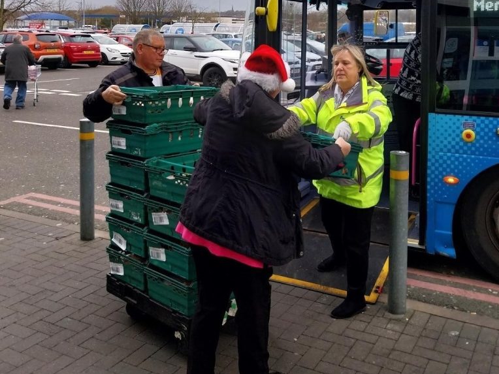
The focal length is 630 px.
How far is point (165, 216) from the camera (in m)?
3.96
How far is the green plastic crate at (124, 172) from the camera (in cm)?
421.5
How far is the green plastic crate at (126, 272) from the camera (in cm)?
430.9
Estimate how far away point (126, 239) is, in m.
4.28
